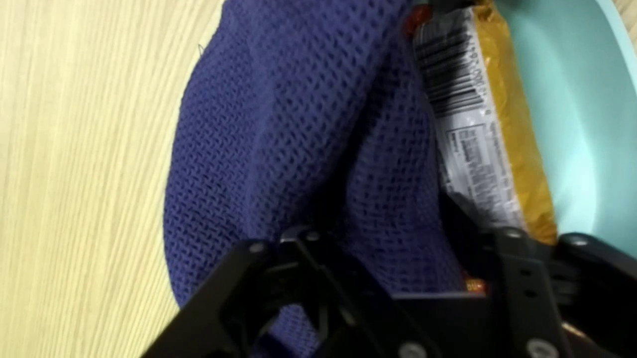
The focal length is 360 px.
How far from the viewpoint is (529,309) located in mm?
79

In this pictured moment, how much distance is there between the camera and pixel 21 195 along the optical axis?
303 millimetres

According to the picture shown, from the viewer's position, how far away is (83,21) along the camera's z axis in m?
0.24

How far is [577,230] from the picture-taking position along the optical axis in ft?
0.56

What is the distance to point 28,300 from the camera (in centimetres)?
33.1

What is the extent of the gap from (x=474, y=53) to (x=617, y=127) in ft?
0.22

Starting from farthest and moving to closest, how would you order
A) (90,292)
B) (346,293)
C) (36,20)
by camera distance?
(90,292)
(36,20)
(346,293)

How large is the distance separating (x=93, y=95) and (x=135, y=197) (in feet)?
0.25

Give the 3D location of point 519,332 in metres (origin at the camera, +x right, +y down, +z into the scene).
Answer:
(0.039, 0.031, 0.072)

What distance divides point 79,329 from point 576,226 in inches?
14.90

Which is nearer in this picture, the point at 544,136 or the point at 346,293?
the point at 346,293

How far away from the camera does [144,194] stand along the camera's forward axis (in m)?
0.26

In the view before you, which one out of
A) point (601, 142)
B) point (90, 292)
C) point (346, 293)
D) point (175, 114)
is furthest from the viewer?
point (90, 292)

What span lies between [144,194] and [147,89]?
7.4 centimetres

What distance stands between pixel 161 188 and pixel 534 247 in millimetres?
227

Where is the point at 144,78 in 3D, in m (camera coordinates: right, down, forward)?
(-0.117, -0.064, 0.239)

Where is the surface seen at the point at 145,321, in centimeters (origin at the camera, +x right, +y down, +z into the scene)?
(-14.0, 11.6, 28.7)

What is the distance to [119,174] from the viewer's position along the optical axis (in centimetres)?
26.4

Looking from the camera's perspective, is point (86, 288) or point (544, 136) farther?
point (86, 288)

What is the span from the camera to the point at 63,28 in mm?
252

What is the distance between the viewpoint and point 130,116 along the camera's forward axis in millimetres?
249

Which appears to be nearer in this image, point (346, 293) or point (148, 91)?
point (346, 293)
